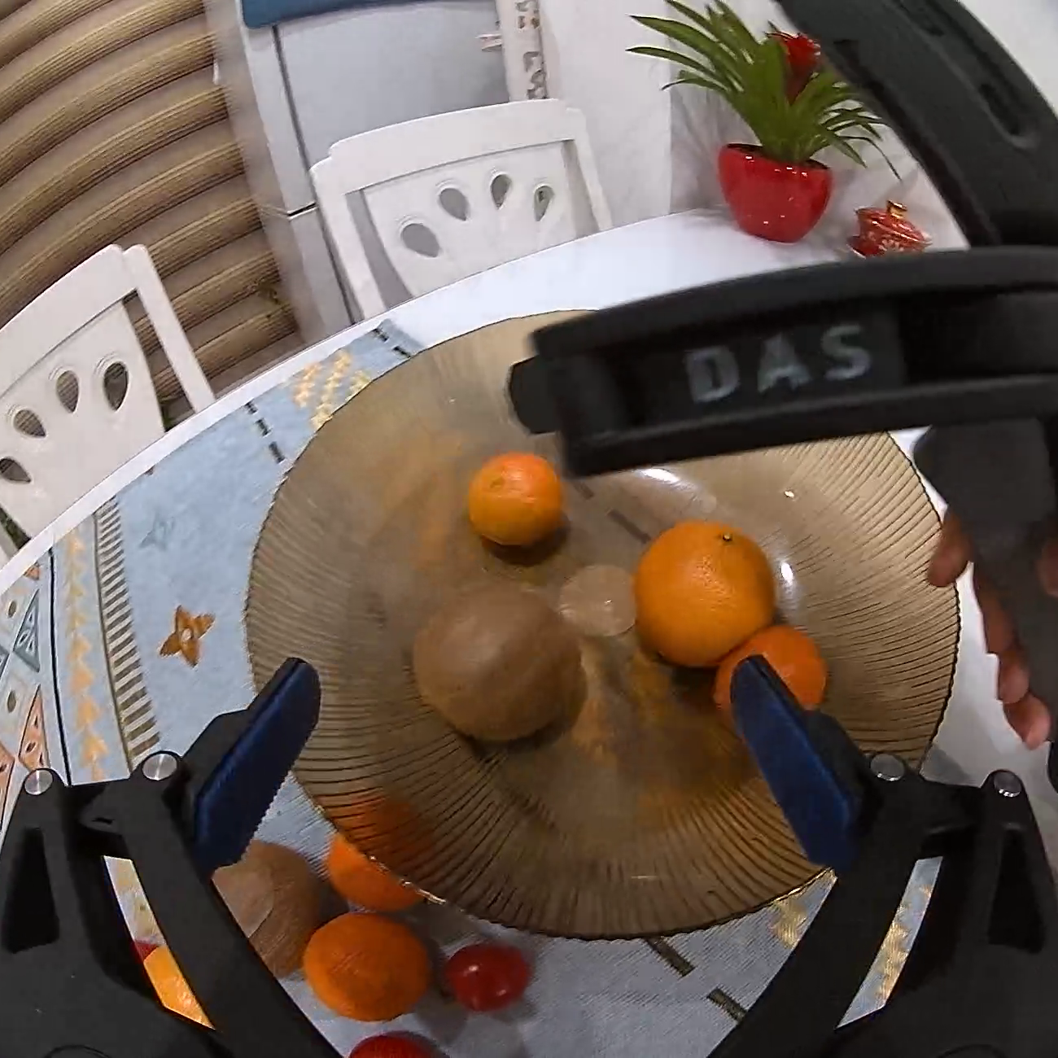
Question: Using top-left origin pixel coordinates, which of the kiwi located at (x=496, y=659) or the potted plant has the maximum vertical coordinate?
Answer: the kiwi

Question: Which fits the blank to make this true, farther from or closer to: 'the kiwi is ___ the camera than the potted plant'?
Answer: closer to

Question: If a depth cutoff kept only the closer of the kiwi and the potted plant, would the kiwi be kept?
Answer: yes

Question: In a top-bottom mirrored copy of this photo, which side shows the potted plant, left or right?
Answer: right

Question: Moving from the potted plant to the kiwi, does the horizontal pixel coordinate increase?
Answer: no

